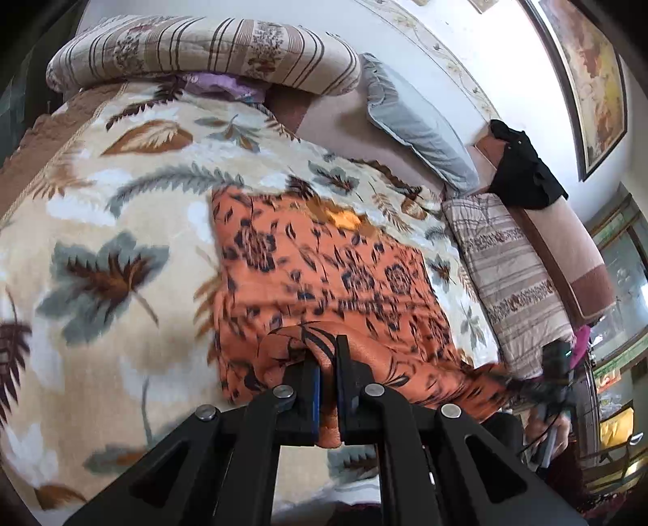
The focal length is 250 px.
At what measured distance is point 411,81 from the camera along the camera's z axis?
71.2cm

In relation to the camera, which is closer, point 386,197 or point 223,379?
point 223,379

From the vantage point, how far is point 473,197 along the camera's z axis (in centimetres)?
87.6

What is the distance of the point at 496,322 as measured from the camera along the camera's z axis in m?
0.669

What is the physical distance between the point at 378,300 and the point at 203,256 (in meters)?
0.264

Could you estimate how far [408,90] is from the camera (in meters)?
0.593

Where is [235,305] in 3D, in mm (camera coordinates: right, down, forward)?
(-89, 27, 241)

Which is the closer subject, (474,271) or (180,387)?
(180,387)

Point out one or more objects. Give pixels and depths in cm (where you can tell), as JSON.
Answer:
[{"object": "orange cloth", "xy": [324, 275], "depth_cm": 34.0}, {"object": "bed", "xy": [101, 226]}]

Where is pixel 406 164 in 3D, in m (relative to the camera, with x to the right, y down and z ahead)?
(0.276, -0.376, 0.726)

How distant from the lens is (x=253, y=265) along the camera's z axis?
0.273m

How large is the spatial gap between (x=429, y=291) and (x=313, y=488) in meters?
0.440

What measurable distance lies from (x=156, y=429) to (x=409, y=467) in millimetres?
211

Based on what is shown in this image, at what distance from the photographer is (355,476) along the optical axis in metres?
0.230

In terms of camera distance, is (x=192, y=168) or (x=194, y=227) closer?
(x=194, y=227)

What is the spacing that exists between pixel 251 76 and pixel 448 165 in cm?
67.5

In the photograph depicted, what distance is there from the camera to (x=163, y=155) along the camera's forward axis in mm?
299

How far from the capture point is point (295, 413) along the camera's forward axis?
7.1cm
